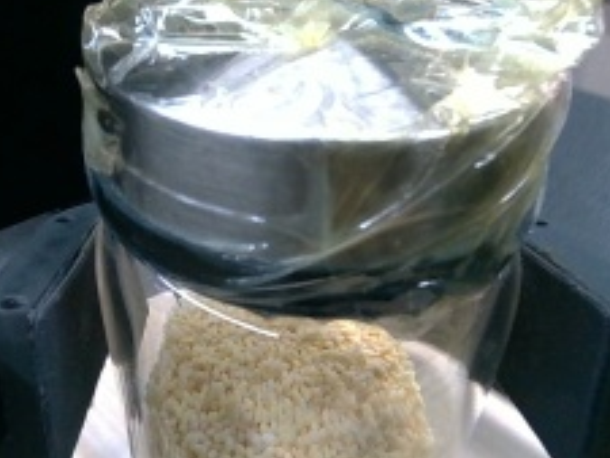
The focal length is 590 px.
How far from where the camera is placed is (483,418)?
1.365 ft

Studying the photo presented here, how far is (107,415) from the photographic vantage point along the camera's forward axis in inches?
15.50

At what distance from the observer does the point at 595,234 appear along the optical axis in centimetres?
21.7

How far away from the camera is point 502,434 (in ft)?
1.335

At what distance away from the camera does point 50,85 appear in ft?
3.573

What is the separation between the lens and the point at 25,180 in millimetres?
1175

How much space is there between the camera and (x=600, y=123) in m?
0.292

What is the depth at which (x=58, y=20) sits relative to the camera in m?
1.031
